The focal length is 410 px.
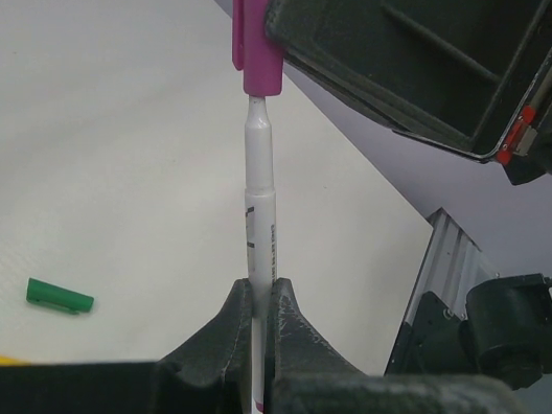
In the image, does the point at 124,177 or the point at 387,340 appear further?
the point at 387,340

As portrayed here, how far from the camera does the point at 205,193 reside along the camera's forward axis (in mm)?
401

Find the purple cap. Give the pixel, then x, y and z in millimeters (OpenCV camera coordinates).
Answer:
(257, 39), at (-5, -44, 108)

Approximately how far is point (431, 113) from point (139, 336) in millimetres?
249

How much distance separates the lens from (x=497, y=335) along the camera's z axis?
0.34 metres

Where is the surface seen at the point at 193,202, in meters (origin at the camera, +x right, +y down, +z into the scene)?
(-0.077, -0.004, 0.386)

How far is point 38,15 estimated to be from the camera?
404 millimetres

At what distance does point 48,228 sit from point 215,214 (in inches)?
5.68

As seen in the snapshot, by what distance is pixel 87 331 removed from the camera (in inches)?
10.73

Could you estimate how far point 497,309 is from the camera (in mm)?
348

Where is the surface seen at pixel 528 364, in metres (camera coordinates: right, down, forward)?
(0.210, 0.130, 0.324)

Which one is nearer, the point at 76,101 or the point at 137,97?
the point at 76,101

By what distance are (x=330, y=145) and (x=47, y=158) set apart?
0.37m

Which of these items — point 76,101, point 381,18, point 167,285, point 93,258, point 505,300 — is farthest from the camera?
point 76,101

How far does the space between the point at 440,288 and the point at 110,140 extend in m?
0.44

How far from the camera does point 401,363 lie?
418 mm

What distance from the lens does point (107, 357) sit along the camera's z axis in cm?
27.0

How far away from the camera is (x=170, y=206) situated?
0.37m
